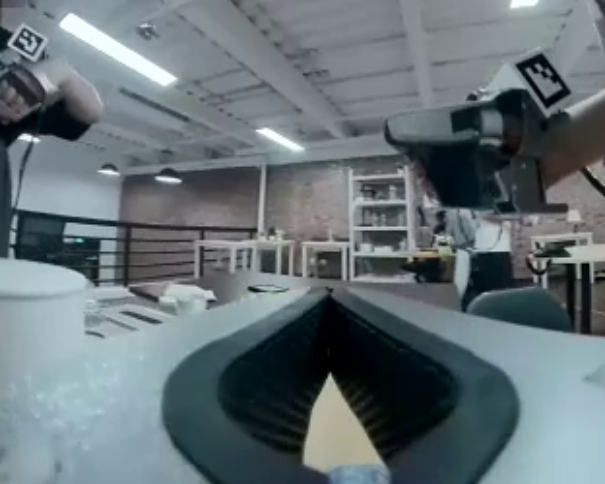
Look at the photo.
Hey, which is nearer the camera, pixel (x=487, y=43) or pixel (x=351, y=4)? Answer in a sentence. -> From the camera's viewpoint, the closer of pixel (x=487, y=43) and pixel (x=351, y=4) is pixel (x=351, y=4).
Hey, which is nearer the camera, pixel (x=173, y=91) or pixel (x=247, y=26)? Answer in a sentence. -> From the camera's viewpoint, the closer of pixel (x=173, y=91) and pixel (x=247, y=26) is pixel (x=247, y=26).
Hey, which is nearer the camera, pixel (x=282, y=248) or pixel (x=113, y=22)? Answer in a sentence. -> From the camera's viewpoint, the closer of pixel (x=282, y=248) and pixel (x=113, y=22) is pixel (x=113, y=22).
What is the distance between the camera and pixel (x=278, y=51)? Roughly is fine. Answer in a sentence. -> The camera sees pixel (x=278, y=51) at a depth of 9 feet.
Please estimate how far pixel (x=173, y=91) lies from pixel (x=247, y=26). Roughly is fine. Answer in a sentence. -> The direct distance between pixel (x=173, y=91) and pixel (x=247, y=26) works out to 7 feet.
